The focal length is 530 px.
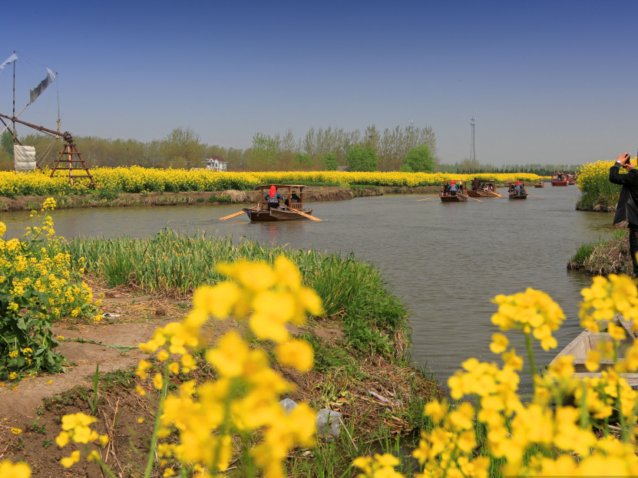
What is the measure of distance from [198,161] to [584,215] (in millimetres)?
57807

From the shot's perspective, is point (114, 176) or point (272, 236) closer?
point (272, 236)

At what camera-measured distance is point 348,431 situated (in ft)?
13.2

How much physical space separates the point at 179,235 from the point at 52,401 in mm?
5208

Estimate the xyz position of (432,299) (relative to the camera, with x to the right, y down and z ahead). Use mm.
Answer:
(1862, 998, 8865)

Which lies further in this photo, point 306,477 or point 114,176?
point 114,176

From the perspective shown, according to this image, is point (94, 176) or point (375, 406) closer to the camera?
point (375, 406)

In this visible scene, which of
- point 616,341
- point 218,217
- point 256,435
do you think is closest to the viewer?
point 616,341

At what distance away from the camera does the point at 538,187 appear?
6562 cm

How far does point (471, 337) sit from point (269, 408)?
642 cm

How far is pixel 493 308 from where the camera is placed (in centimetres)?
843

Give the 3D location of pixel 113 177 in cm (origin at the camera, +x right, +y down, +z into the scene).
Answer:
(-1295, -387, 3275)

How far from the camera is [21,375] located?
3496 millimetres

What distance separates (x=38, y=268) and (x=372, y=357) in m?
3.33

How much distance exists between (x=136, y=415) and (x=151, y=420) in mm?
112

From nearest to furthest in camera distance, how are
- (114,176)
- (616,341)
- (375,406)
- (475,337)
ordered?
1. (616,341)
2. (375,406)
3. (475,337)
4. (114,176)

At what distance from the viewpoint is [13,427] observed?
311cm

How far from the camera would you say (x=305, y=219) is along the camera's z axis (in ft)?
72.9

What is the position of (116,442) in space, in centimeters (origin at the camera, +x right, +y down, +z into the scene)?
(-131, 131, 336)

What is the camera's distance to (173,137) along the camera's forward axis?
7520cm

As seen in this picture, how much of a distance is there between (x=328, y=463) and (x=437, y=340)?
3552mm

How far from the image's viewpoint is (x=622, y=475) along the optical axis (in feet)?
2.73

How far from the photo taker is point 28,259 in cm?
405
